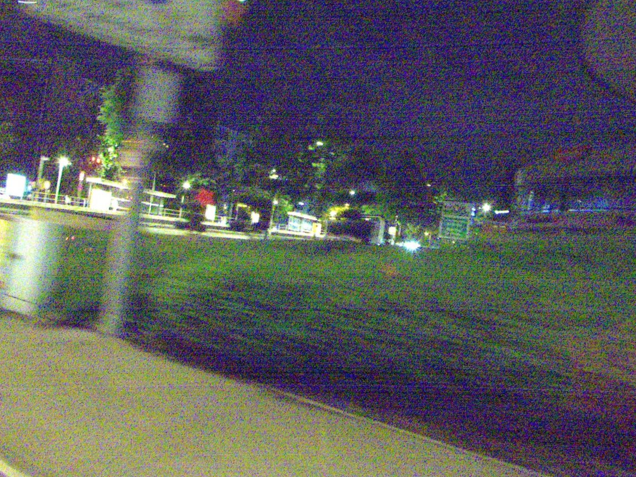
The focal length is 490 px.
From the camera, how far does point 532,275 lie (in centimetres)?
532

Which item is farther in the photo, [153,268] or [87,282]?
[153,268]

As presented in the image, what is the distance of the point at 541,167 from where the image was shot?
5256 cm

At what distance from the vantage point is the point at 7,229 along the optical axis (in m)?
6.14

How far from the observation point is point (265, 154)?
130ft

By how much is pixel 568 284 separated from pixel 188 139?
88.1 feet

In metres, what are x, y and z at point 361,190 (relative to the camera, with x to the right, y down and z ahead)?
(1.06, -1.17, 12.75)

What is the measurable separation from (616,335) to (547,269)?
177 cm

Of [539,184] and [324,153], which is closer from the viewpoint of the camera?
[324,153]

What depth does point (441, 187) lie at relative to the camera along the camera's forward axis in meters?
78.6

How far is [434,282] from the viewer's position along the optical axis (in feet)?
15.4

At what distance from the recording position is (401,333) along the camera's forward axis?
4.32m

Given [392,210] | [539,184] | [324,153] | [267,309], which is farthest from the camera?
[392,210]

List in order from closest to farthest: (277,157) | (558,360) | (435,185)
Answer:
(558,360)
(277,157)
(435,185)

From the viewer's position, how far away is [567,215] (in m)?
48.1

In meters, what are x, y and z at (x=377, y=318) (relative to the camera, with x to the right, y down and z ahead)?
(0.52, 0.69, 4.47)

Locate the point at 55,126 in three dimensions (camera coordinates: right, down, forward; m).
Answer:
(-41.50, -17.14, 74.97)

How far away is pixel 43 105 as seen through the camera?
238 ft

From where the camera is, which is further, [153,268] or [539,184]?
[539,184]

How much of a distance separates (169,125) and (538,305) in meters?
4.23

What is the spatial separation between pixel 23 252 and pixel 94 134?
6031cm

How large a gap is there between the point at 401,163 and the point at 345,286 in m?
62.6

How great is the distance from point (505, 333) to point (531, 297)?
0.73m
